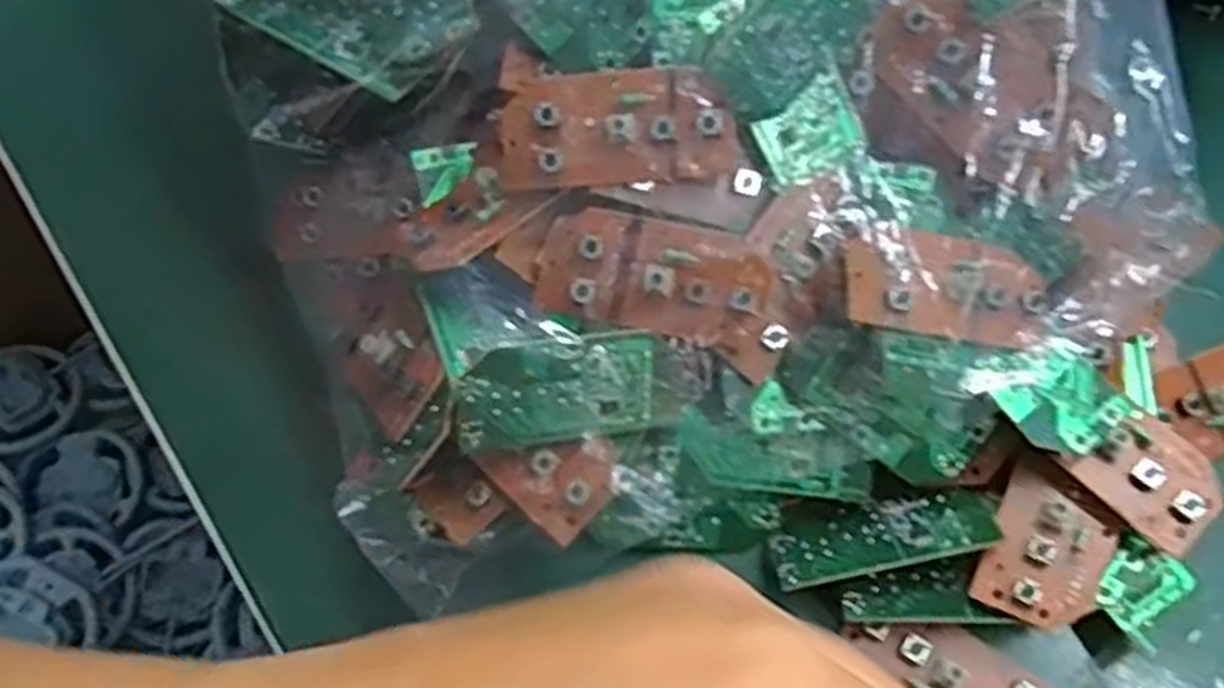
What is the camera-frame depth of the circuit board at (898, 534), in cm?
27.4
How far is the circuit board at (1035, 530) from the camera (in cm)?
26.3
